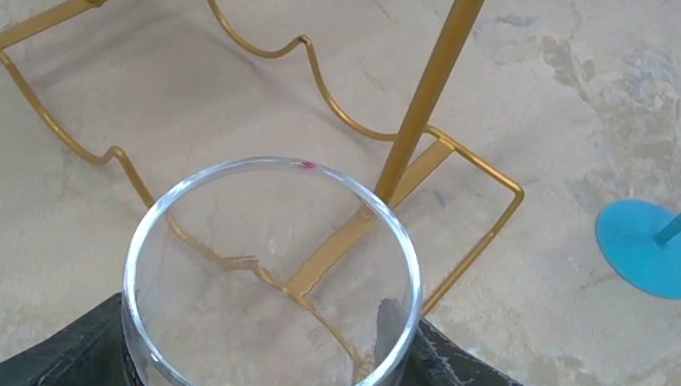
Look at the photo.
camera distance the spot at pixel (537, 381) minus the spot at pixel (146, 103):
-6.1 cm
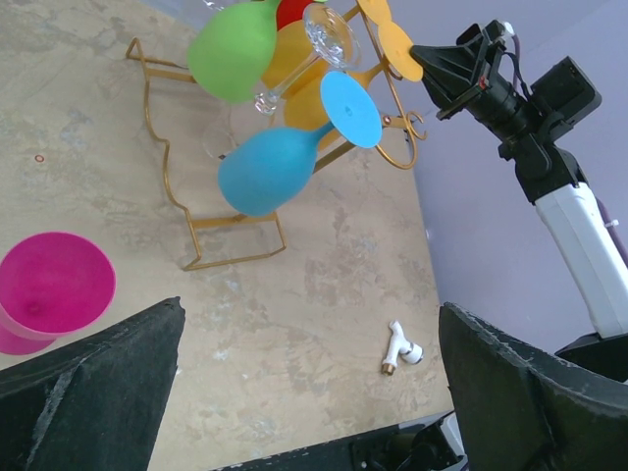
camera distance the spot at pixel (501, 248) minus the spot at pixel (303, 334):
23.3 cm
